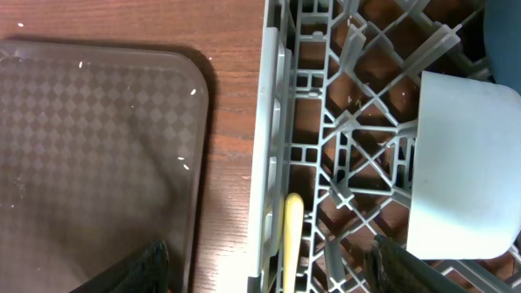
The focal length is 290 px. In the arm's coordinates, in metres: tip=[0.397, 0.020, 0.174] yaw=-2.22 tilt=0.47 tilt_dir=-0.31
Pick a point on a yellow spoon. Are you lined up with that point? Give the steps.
Yellow spoon: pixel (294, 202)
Spot straight below the gripper: (294, 200)
Gap right in the image ≈ 0.000 m
Gap up in the image ≈ -0.002 m
Image right, in the arm's axes = (cos(yaw), sin(yaw)) = (cos(-2.22), sin(-2.22)) = (-0.605, -0.797)
Image up, in the arm's axes = (-sin(yaw), cos(yaw)) = (0.797, -0.605)
Move = gap right × image right + gap up × image up = 0.000 × (-0.605, -0.797) + (-0.002) × (0.797, -0.605) = (-0.002, 0.001) m
Target = tip + move = (0.397, 0.020) + (-0.002, 0.001) = (0.395, 0.021) m
Distance to move = √((-0.002)² + 0.001²) = 0.002 m
Lined up (within 0.02 m)? 0.002 < 0.02, so yes
